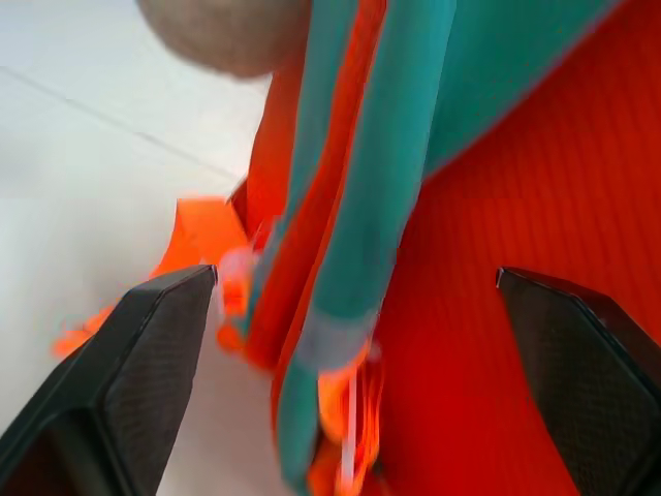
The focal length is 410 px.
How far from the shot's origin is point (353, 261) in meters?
0.089

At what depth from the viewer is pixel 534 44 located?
0.078m

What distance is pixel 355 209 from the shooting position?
85mm

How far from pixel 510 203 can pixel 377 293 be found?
0.039m

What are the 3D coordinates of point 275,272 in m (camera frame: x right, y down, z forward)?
(-0.014, 0.007, 0.118)

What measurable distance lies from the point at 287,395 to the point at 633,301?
0.084m

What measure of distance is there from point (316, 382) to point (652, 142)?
0.089 meters

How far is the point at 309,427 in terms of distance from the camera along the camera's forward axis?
114mm

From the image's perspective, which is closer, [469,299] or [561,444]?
[561,444]

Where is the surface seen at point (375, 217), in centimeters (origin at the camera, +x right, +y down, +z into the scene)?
(1.0, -0.6, 8.4)

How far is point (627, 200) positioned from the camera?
83 mm

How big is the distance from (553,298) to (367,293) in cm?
3.7

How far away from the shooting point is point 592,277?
0.085 m

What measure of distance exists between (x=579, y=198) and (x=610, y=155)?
1.0 cm

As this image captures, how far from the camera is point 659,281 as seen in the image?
0.083 meters

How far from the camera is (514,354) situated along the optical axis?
0.343 ft

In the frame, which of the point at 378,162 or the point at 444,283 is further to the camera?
the point at 444,283

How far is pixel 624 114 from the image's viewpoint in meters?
0.079

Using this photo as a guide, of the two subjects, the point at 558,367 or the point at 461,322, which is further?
the point at 461,322

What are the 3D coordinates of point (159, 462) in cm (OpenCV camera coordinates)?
(-2.9, 3.7, 7.0)
